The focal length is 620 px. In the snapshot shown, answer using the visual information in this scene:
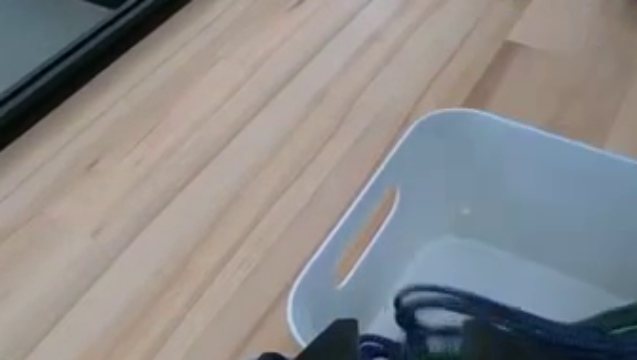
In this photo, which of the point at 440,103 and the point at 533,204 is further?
the point at 440,103

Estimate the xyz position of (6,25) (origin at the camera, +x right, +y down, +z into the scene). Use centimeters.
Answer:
(-105.4, -51.7, 221.7)

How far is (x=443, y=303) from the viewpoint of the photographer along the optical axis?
0.863 feet

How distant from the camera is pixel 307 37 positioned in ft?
1.55

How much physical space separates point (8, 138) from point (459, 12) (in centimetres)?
32.9

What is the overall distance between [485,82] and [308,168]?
0.14 metres

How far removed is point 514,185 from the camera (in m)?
0.28

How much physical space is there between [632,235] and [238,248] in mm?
197

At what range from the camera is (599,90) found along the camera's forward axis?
1.314 feet

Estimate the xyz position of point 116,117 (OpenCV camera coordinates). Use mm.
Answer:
(-134, -41, 427)

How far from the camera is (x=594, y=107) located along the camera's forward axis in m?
0.39

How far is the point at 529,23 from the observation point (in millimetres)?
459

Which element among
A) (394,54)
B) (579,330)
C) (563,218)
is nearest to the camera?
(579,330)

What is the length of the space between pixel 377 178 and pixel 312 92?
0.602 feet

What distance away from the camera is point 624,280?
28.0cm

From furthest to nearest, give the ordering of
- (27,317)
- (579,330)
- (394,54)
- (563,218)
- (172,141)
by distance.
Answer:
1. (394,54)
2. (172,141)
3. (27,317)
4. (563,218)
5. (579,330)

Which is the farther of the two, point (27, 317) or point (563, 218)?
point (27, 317)

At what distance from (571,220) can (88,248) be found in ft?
0.84

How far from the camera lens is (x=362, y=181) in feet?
1.19

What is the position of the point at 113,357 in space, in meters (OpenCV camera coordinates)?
(-0.099, 0.086, 0.298)

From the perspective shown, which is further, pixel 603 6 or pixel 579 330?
pixel 603 6

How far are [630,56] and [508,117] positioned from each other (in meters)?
0.11

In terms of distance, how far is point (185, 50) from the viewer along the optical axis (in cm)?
47.3
